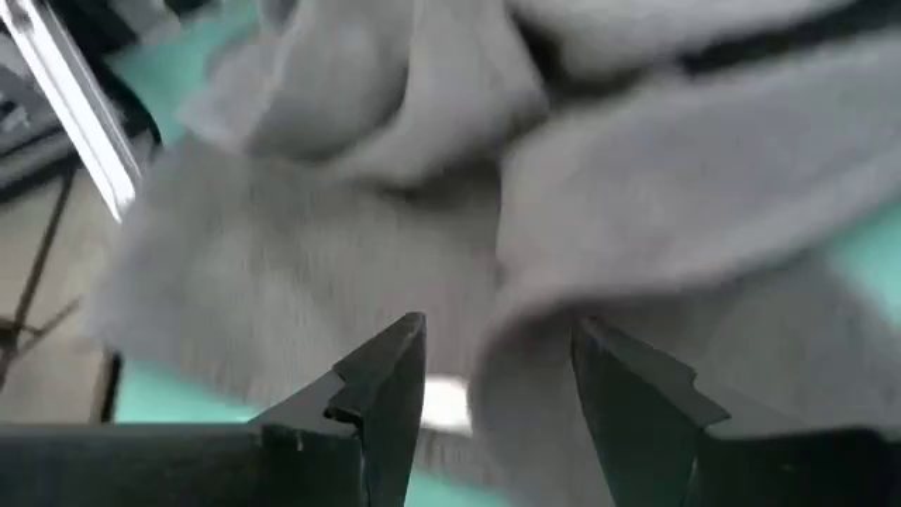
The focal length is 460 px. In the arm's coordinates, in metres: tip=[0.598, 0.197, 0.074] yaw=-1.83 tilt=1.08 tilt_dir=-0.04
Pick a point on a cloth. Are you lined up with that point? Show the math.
Cloth: pixel (637, 217)
Spot straight below the gripper: (514, 360)
Error right in the picture ~ 0.040 m
Error up in the picture ~ 0.041 m
Picture right, in the arm's axes = (cos(yaw), sin(yaw)) = (cos(-1.83), sin(-1.83)) = (-0.256, -0.967)
Picture up, in the arm's axes = (-sin(yaw), cos(yaw)) = (0.967, -0.256)
Move = error right * picture right + error up * picture up = 0.040 * (-0.256, -0.967) + 0.041 * (0.967, -0.256) = (0.029, -0.049) m
New position = tip + move = (0.598, 0.197) + (0.029, -0.049) = (0.627, 0.148) m
Distance to move = sqrt(0.029**2 + (-0.049)**2) = 0.057 m
Lined up (within 0.02 m)? 0.057 >= 0.02, so no
